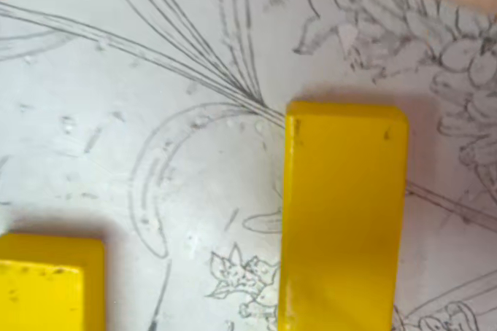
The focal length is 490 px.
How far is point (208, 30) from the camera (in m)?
0.129
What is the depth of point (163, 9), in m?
0.128
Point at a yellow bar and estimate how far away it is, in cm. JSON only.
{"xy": [346, 143], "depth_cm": 11.9}
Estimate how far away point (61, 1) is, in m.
0.129
